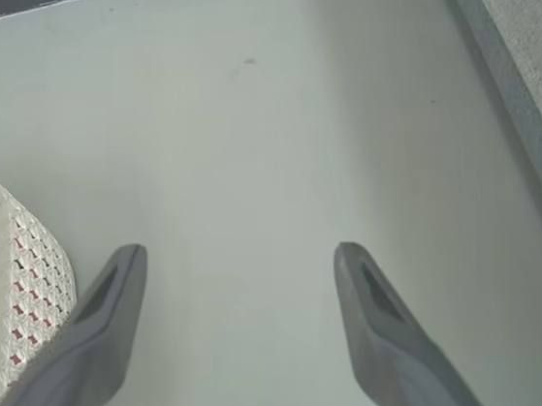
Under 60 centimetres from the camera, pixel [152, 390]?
Yes.

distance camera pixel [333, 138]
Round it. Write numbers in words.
Thirty-six centimetres.

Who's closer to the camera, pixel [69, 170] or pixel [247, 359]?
Pixel [247, 359].

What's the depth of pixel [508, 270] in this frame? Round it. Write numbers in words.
Thirty-one centimetres.

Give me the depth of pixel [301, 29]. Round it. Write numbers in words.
Forty-one centimetres.

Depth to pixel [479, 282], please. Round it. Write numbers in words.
Thirty-one centimetres.

